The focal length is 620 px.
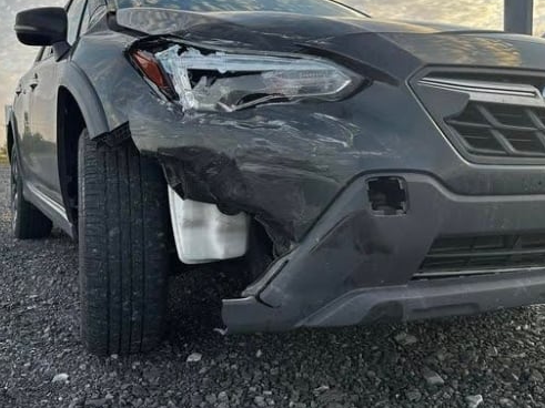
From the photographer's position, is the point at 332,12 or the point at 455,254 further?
the point at 332,12

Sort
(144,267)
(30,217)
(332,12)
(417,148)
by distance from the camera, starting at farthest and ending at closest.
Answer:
(30,217) → (332,12) → (144,267) → (417,148)

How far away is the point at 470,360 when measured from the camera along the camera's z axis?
2.15m

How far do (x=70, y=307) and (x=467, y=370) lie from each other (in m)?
1.70

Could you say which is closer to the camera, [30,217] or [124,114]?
[124,114]

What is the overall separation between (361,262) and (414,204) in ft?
0.64

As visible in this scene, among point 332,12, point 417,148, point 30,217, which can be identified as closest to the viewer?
point 417,148

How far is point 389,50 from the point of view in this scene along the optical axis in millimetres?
1615

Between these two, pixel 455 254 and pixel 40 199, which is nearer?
pixel 455 254

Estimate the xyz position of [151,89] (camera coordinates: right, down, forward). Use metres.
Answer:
(-0.33, -0.32, 1.70)

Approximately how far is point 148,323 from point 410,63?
1.15 metres

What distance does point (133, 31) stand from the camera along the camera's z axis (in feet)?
6.46

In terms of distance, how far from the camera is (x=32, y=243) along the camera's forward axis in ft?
13.9

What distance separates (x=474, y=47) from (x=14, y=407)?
169cm

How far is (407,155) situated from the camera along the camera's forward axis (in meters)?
1.53

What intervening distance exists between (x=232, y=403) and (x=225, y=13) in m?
1.16

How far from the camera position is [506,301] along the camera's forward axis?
64.8 inches

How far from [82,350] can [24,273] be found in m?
1.34

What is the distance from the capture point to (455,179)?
1566 mm

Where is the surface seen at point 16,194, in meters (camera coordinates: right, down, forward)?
(-1.84, -0.07, 4.42)

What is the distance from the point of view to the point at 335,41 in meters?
1.61

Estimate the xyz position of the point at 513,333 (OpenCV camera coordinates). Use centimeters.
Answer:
(94, 51, 243)

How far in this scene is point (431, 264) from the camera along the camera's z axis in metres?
1.62
